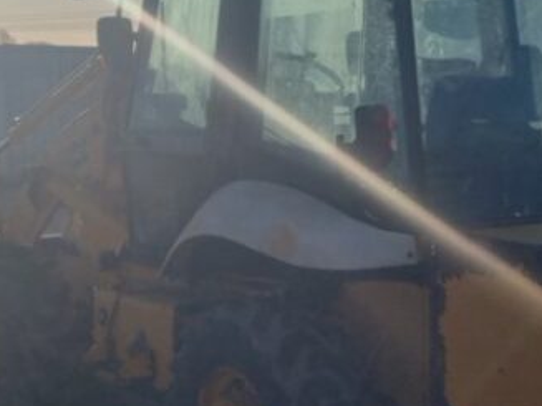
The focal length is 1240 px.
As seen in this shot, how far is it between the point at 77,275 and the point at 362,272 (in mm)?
2402

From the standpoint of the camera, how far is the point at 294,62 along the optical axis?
5.45m

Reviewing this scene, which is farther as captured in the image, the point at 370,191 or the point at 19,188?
the point at 19,188

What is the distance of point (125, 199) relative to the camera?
6.48m

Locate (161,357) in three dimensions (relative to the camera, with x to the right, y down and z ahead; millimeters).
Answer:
(-516, 729, 5922)

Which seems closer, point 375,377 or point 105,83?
point 375,377

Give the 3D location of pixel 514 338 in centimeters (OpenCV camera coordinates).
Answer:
(91, 51, 461)

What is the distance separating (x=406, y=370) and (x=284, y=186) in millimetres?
949

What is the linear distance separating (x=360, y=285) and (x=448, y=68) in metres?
1.01

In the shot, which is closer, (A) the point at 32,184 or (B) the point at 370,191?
(B) the point at 370,191

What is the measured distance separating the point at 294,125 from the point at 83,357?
216 centimetres

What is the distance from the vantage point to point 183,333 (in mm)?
5521

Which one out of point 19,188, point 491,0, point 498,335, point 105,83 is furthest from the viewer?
point 19,188

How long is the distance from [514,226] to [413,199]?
0.45m

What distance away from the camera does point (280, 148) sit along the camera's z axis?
215 inches

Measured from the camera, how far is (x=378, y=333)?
5.34 meters

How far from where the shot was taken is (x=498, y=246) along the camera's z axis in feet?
15.5

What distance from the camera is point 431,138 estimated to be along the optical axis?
5.11 m

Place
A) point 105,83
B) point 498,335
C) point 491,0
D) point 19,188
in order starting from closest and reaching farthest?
point 498,335, point 491,0, point 105,83, point 19,188

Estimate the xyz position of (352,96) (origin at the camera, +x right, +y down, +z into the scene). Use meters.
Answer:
(0.34, -0.45, 5.22)

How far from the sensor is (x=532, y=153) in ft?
17.7

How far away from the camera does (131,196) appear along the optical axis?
21.1 ft

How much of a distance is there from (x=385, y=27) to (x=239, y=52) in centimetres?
80
